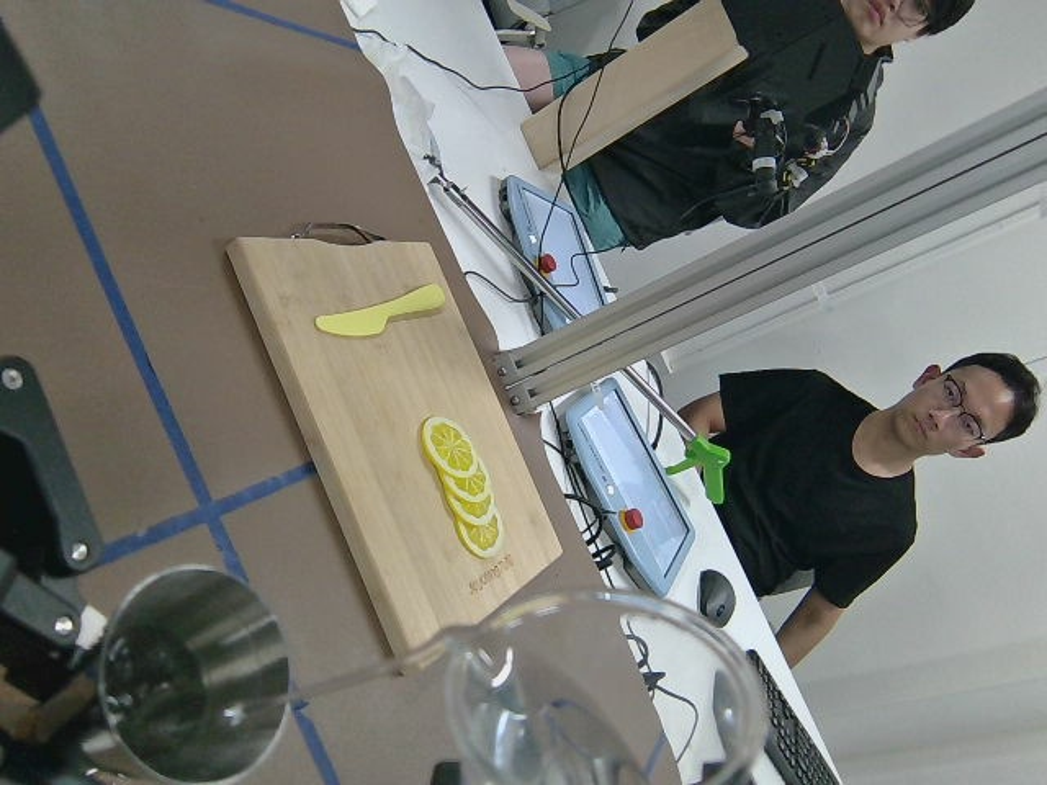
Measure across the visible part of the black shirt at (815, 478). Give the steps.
Real size ≈ 49.2 cm
Edge pixels: (813, 372), (818, 590)
Apparent size = √((818 - 813)² + (590 - 372)²) = 218 px
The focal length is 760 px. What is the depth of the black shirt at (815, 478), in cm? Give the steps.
Distance = focal length × real size / apparent size = 760 × 49.2 / 218 = 171.5 cm
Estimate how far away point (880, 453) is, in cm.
160.7
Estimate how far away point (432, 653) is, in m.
0.53
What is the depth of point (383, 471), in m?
0.56
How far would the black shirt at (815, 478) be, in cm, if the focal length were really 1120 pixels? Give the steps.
Distance = focal length × real size / apparent size = 1120 × 49.2 / 218 = 252.8 cm
